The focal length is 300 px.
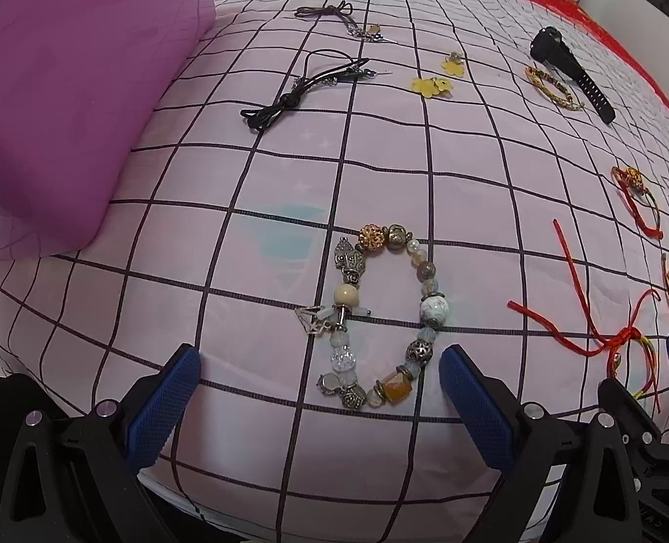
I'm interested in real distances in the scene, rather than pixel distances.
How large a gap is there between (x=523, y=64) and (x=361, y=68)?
191 mm

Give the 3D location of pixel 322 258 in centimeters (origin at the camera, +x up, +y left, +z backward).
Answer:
(0.6, 0.5, -12.5)

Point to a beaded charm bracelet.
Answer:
(433, 308)

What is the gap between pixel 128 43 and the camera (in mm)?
102

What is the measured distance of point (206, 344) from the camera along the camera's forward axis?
11.0cm

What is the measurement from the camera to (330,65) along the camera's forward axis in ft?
0.59

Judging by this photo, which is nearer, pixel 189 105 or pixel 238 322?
pixel 238 322

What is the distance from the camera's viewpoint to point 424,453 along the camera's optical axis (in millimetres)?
98

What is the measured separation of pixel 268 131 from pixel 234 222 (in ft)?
0.20

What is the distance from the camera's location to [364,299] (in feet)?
0.39

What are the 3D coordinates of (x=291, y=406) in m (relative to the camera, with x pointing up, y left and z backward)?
(-0.052, 0.016, -0.104)

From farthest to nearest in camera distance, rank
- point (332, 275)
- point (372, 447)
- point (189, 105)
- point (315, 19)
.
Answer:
1. point (315, 19)
2. point (189, 105)
3. point (332, 275)
4. point (372, 447)

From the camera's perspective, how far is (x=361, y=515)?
90mm

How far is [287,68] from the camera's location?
175 millimetres

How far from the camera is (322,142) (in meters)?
0.15

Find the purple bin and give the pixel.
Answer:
(58, 84)

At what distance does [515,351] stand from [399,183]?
0.10 m

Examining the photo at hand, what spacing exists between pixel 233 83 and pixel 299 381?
0.19 metres

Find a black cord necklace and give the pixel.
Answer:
(291, 96)
